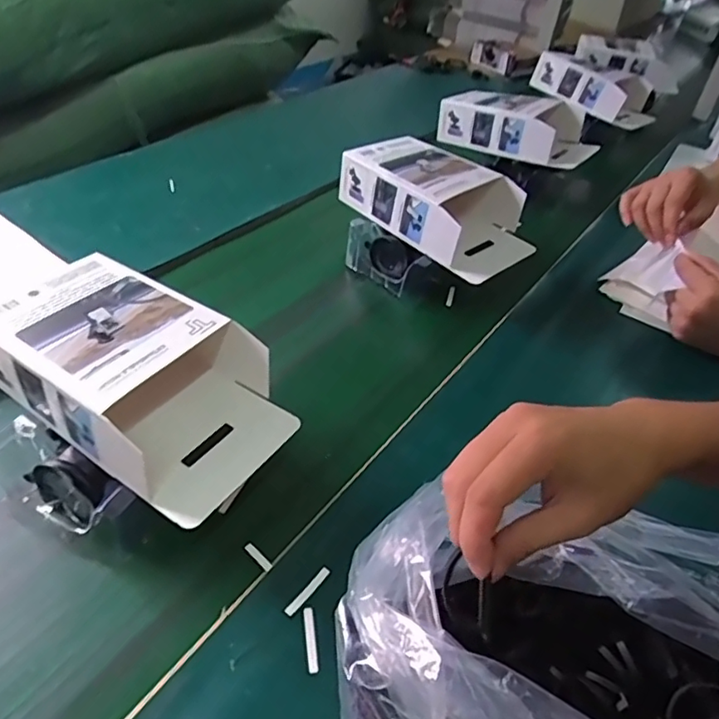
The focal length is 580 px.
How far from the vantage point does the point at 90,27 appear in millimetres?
1429

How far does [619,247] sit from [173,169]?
72.6 centimetres

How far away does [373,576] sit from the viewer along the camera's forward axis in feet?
1.126

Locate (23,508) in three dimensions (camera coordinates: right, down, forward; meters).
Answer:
(-0.277, 0.123, 0.476)

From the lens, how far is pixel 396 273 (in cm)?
77.0

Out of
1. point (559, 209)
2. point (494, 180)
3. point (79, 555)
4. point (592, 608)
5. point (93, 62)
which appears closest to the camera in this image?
point (592, 608)

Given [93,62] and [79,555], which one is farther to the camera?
[93,62]

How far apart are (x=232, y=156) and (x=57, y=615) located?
2.635 feet

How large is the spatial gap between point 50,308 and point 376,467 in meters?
0.307

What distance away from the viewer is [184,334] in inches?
18.53

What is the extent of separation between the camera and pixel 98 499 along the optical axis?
444 mm

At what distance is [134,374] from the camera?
17.04 inches

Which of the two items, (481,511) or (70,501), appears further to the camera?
(70,501)

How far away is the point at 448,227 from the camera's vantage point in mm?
703

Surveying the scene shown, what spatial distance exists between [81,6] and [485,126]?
105.6cm

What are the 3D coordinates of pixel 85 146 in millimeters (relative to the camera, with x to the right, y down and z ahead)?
(-794, -616, 1668)

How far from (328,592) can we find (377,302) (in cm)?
44.8

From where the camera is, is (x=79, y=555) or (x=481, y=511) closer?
(x=481, y=511)

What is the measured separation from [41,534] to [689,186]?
81.6 cm

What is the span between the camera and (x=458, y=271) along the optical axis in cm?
72.2

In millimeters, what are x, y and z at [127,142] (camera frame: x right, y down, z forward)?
(-700, -655, 1739)

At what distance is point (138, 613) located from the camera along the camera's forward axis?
43.4 centimetres

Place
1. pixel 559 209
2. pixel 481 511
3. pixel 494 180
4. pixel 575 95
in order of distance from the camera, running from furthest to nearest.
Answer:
1. pixel 575 95
2. pixel 559 209
3. pixel 494 180
4. pixel 481 511
